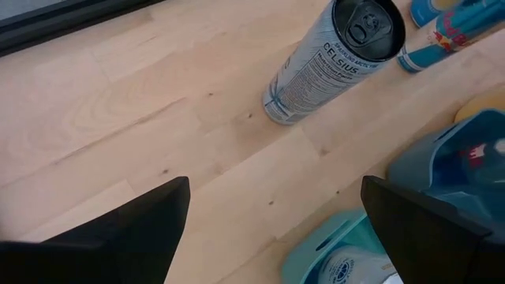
Estimate the distance from the fingertips to the dark-topped can @ [331, 60]. Roughly is fine. Don't use digits.
Eleven centimetres

